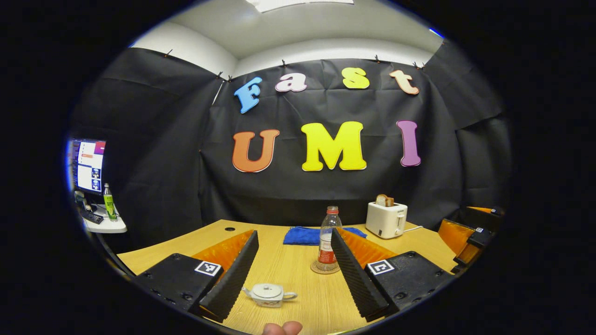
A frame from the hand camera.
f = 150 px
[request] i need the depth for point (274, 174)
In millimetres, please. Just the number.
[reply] 802
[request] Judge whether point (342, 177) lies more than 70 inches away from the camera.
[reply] no
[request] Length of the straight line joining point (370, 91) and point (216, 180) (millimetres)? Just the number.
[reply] 1199
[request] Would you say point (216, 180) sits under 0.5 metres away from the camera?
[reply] no
